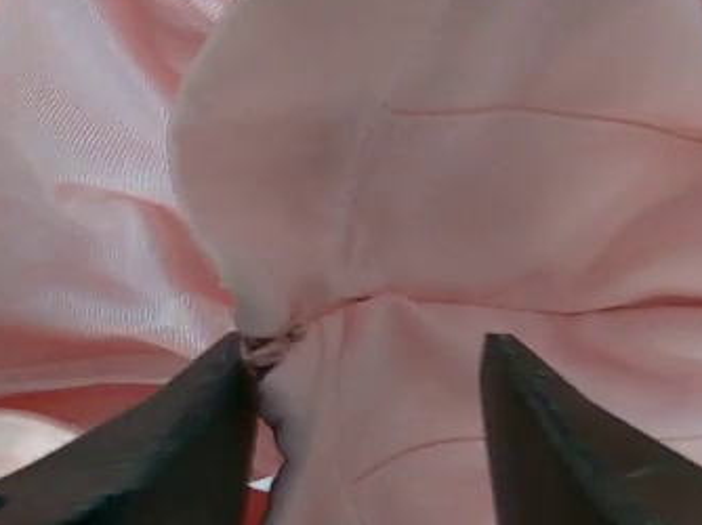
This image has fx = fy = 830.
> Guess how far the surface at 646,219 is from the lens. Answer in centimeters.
Depth: 17.7 cm.
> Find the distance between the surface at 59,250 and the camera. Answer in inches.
8.1 in, roughly.
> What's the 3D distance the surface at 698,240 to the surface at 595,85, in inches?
About 1.6 in, straight-line.
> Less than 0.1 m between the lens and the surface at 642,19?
nope
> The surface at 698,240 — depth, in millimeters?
Approximately 176 mm.
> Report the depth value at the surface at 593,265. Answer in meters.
I'd say 0.179 m.
